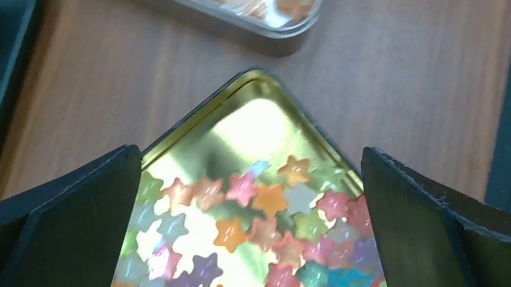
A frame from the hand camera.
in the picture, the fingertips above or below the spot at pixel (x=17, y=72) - Below.
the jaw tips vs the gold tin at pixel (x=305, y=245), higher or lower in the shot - Higher.
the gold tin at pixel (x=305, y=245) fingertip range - 12.0 cm.
